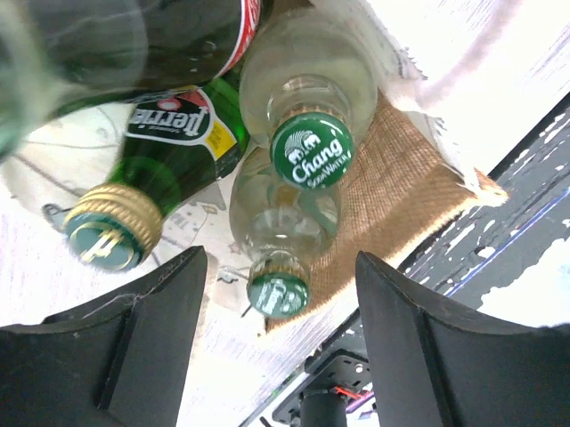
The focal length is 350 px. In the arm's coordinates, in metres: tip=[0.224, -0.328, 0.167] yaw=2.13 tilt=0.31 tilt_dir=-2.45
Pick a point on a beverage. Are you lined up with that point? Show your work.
Beverage: pixel (283, 224)
Spot straight below the gripper: (280, 255)
Error right in the image ≈ 0.000 m
Error up in the image ≈ 0.001 m
Image right, in the arm's axes = (cos(yaw), sin(yaw)) = (cos(2.13), sin(2.13)) = (-0.531, 0.848)
Image up, in the arm's axes = (-sin(yaw), cos(yaw)) = (-0.848, -0.531)
Move = error right × image right + error up × image up = 0.000 × (-0.531, 0.848) + 0.001 × (-0.848, -0.531) = (-0.001, -0.001) m
New position = tip + move = (0.224, -0.328) + (-0.001, -0.001) = (0.223, -0.329) m
Distance to move = √((-0.001)² + (-0.001)²) = 0.001 m
Lined up (within 0.02 m)? 0.001 < 0.02, so yes
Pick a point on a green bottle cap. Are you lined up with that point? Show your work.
Green bottle cap: pixel (312, 144)
Spot straight below the gripper: (280, 255)
Error right in the image ≈ 0.010 m
Error up in the image ≈ 0.056 m
Image right, in the arm's axes = (cos(yaw), sin(yaw)) = (cos(2.13), sin(2.13)) = (-0.531, 0.848)
Image up, in the arm's axes = (-sin(yaw), cos(yaw)) = (-0.848, -0.531)
Move = error right × image right + error up × image up = 0.010 × (-0.531, 0.848) + 0.056 × (-0.848, -0.531) = (-0.053, -0.021) m
New position = tip + move = (0.224, -0.328) + (-0.053, -0.021) = (0.171, -0.349) m
Distance to move = √((-0.053)² + (-0.021)²) = 0.057 m
Lined up (within 0.02 m)? 0.057 ≥ 0.02, so no
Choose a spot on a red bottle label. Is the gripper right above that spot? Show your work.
Red bottle label: pixel (244, 40)
Spot straight below the gripper: (280, 255)
Error right in the image ≈ -0.014 m
Error up in the image ≈ 0.082 m
Image right, in the arm's axes = (cos(yaw), sin(yaw)) = (cos(2.13), sin(2.13)) = (-0.531, 0.848)
Image up, in the arm's axes = (-sin(yaw), cos(yaw)) = (-0.848, -0.531)
Move = error right × image right + error up × image up = -0.014 × (-0.531, 0.848) + 0.082 × (-0.848, -0.531) = (-0.062, -0.055) m
New position = tip + move = (0.224, -0.328) + (-0.062, -0.055) = (0.162, -0.383) m
Distance to move = √((-0.062)² + (-0.055)²) = 0.083 m
Lined up (within 0.02 m)? 0.083 ≥ 0.02, so no
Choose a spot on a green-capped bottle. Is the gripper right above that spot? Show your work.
Green-capped bottle: pixel (187, 140)
Spot straight below the gripper: (280, 255)
Error right in the image ≈ -0.041 m
Error up in the image ≈ 0.042 m
Image right, in the arm's axes = (cos(yaw), sin(yaw)) = (cos(2.13), sin(2.13)) = (-0.531, 0.848)
Image up, in the arm's axes = (-sin(yaw), cos(yaw)) = (-0.848, -0.531)
Move = error right × image right + error up × image up = -0.041 × (-0.531, 0.848) + 0.042 × (-0.848, -0.531) = (-0.014, -0.057) m
New position = tip + move = (0.224, -0.328) + (-0.014, -0.057) = (0.210, -0.385) m
Distance to move = √((-0.014)² + (-0.057)²) = 0.059 m
Lined up (within 0.02 m)? 0.059 ≥ 0.02, so no
